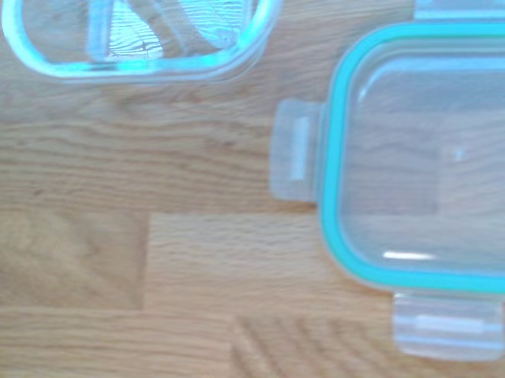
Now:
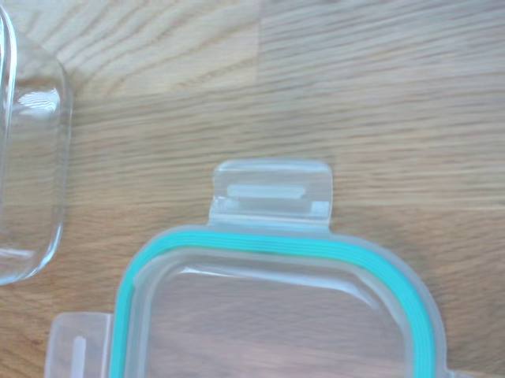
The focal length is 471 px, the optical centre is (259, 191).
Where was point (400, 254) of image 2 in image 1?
out of view
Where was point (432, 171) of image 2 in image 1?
out of view
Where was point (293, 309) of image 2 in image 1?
[489, 83]
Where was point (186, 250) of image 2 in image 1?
[397, 42]
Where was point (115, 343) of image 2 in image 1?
[334, 122]
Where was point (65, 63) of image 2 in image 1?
out of view
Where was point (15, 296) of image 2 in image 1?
[201, 106]
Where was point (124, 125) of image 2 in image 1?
out of view
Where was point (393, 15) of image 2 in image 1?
out of view
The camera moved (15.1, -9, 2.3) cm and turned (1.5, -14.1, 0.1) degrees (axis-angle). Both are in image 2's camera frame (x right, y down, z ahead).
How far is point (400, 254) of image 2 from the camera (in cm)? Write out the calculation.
Match in image 1: out of view, so can't triangulate
Depth by eye ≈ 16.2 cm
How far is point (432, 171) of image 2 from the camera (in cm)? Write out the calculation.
Match in image 1: out of view, so can't triangulate
Depth by eye ≈ 16.1 cm
